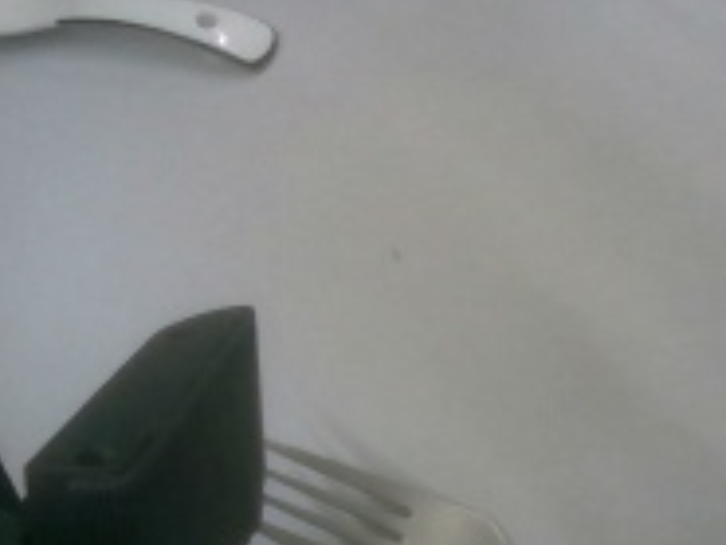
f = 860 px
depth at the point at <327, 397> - 21.2 cm
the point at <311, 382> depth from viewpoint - 21.5 cm
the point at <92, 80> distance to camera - 28.1 cm
